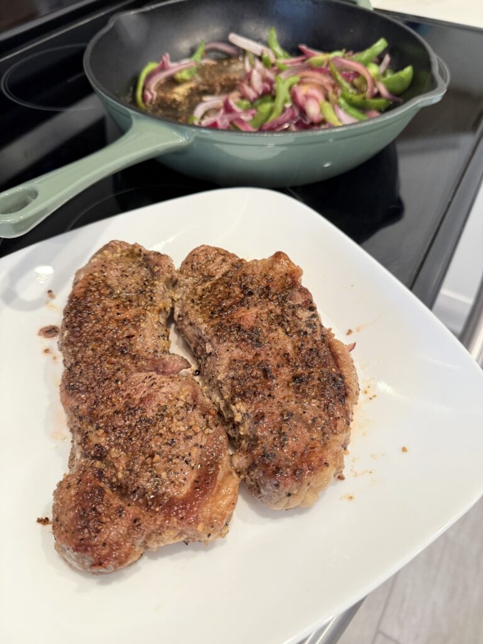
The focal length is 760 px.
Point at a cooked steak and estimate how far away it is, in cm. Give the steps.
Pixel: (135, 422)
Endpoints: (117, 241), (145, 548)
Size in the image = sqrt((145 - 117)**2 + (548 - 241)**2) = 308 px
True size ~ 17.5 cm
Distance from the camera = focal length * true size / size in the image = 760 * 17.5 / 308 = 43.2 cm
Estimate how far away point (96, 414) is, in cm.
43.4
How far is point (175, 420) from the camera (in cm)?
43.1
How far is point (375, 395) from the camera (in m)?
0.475
